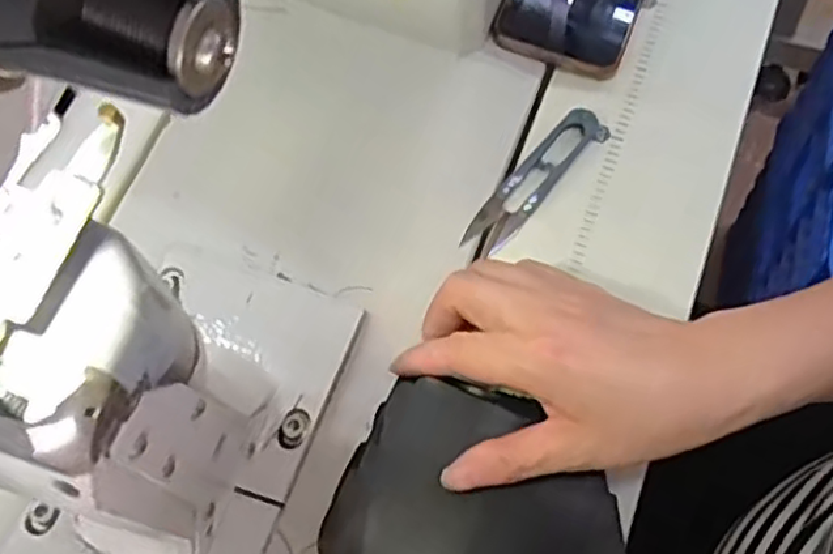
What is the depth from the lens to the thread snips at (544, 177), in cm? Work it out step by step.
Opposite edges: (596, 114), (465, 245)
Physical span across the line of sight ≈ 10.0 cm
Apparent span = √((596 − 465)² + (245 − 114)²) = 185 px
Focal length ≈ 810 px
Depth = focal length × physical span / apparent span = 810 × 10.0 / 185 = 43.8 cm
